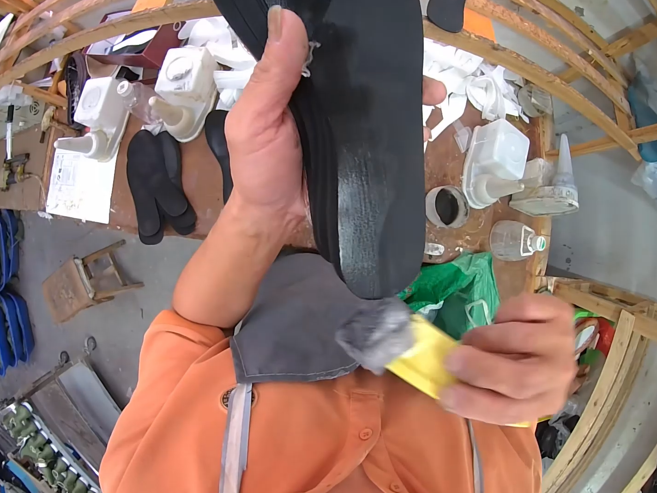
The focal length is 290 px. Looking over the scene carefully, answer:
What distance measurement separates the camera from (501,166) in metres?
0.520

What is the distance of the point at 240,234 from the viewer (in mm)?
188

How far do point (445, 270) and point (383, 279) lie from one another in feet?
1.836

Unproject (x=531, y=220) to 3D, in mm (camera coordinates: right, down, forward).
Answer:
(573, -74, 649)

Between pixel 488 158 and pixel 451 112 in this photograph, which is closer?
pixel 488 158

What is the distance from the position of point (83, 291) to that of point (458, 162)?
4.414 feet

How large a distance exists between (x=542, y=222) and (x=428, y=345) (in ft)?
2.547

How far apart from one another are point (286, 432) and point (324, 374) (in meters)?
0.059

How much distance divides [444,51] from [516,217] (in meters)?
0.453

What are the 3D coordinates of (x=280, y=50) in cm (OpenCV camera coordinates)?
(-1.8, -7.9, 9.4)

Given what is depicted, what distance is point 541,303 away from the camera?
5.15 inches

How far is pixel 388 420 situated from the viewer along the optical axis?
7.78 inches

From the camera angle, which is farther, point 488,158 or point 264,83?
point 488,158

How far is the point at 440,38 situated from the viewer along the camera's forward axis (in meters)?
0.292

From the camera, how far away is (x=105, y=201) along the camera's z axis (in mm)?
565

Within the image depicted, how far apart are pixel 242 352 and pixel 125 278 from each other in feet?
4.514

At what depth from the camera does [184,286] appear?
0.261 m

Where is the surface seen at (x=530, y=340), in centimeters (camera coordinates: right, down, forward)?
(11.3, 5.0, 12.3)

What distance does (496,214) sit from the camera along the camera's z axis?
25.38 inches

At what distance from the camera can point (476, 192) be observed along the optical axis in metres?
0.580
